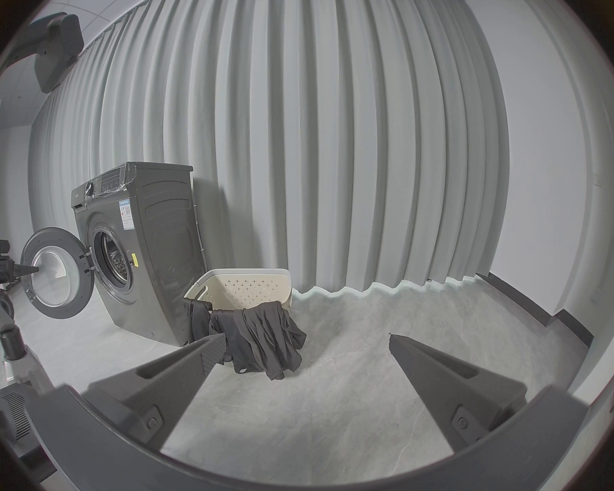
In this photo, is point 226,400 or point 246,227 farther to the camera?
point 246,227

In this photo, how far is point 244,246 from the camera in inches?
42.50

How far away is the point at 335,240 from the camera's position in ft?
3.431

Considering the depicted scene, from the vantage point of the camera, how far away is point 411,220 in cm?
101.5

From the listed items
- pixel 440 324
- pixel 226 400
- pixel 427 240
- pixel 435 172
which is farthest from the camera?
pixel 427 240

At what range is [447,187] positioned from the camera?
0.965m

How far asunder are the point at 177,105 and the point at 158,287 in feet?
3.592

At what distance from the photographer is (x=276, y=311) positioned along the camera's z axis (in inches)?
19.89

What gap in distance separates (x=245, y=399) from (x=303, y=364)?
0.901 ft

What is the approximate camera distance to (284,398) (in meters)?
0.516

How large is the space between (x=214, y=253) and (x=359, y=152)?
1.089 m

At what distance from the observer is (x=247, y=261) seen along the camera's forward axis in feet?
3.656

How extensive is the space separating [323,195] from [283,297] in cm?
61.2

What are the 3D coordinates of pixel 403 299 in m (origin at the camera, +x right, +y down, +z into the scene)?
(0.653, 0.362, 1.076)

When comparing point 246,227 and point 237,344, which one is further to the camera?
point 246,227

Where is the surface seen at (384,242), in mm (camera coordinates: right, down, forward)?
(513, -19, 1119)

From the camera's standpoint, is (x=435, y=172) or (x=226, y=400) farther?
(x=435, y=172)

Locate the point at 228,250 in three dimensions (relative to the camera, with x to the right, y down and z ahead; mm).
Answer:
(-515, 32, 1095)

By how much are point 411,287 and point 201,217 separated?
152.7cm

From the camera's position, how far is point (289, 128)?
88.0cm

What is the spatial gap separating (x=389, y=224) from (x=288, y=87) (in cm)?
102.7

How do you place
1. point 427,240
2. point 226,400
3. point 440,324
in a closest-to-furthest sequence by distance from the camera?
point 226,400, point 440,324, point 427,240

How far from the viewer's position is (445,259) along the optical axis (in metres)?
1.108
